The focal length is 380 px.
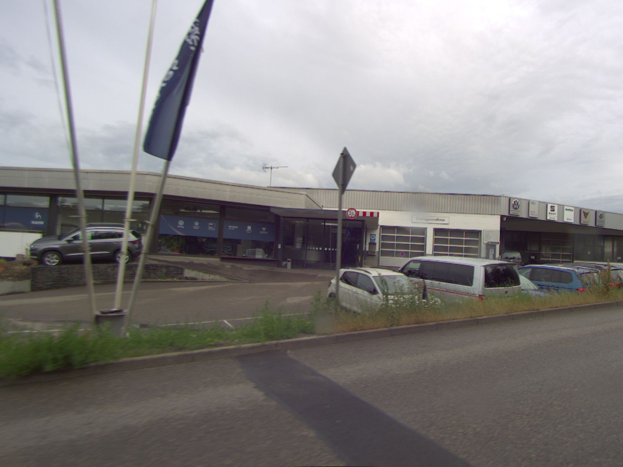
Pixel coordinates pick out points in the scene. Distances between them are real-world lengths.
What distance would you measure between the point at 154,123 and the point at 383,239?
2452cm

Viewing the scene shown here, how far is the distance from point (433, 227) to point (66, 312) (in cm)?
2368

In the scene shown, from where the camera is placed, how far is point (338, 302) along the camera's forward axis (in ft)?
21.0

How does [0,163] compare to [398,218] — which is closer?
[0,163]

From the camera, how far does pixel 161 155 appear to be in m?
6.71

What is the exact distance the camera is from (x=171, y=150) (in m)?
6.85

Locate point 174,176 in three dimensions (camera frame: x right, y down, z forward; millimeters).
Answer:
(-7054, -2814, 20323)

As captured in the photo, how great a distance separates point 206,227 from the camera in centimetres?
2259

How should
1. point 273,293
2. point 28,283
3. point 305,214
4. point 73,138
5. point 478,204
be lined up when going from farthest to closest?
point 478,204
point 305,214
point 28,283
point 273,293
point 73,138

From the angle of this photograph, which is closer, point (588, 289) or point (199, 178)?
point (588, 289)

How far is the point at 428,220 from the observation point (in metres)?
28.4

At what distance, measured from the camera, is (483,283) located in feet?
30.5

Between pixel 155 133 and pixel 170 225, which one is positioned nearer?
pixel 155 133

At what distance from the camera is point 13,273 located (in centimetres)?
1738

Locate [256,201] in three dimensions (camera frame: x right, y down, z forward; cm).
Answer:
(-310, -171, 2193)

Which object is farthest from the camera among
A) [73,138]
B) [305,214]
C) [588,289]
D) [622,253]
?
[622,253]

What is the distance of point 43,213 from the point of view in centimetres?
2266

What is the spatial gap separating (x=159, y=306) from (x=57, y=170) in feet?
40.9

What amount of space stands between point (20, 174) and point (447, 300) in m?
22.6

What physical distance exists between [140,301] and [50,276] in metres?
6.40

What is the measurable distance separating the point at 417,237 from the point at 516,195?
8.07 metres

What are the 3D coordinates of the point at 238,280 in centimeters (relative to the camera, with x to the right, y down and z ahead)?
(-339, 212, 1826)

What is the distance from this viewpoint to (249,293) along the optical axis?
599 inches
